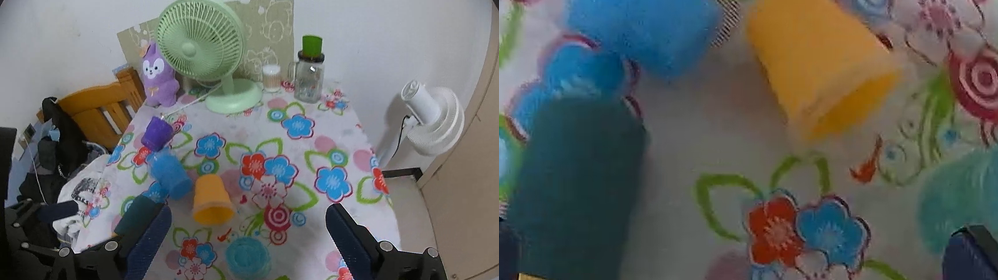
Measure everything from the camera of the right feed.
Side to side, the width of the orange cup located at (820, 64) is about 62 mm.
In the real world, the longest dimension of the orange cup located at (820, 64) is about 95 mm.
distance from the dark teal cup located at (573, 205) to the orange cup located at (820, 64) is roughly 138 mm
